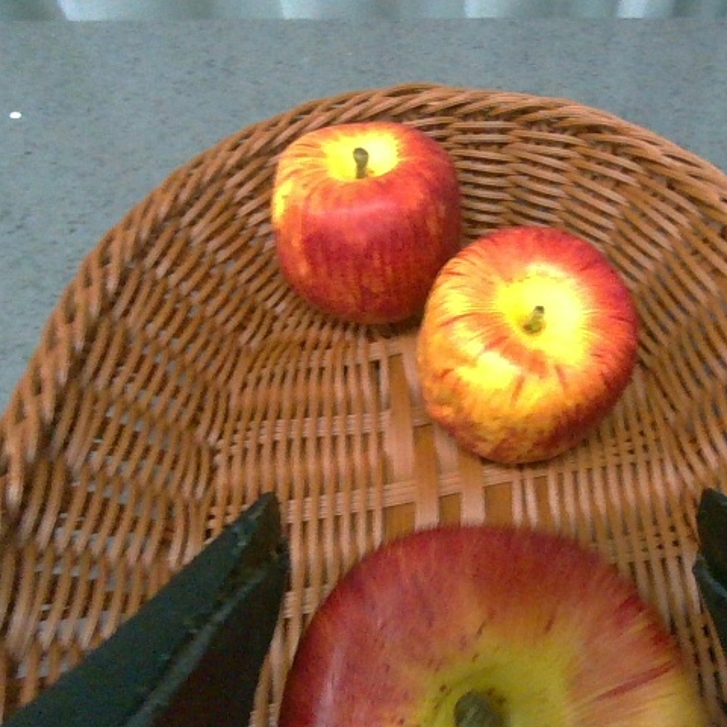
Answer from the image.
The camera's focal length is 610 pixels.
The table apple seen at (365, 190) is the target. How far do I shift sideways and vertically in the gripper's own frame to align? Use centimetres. The gripper should go 2.9 centimetres to the left and 2.0 centimetres up.
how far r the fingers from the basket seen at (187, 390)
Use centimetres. That's about 15.0 centimetres.
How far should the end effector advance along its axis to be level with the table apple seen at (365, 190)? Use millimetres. Roughly 120 millimetres ahead of the tips.
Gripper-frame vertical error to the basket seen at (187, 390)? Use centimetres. The up/down move of the end effector in its own frame that lines it up with the basket seen at (187, 390) is 4.7 centimetres down.
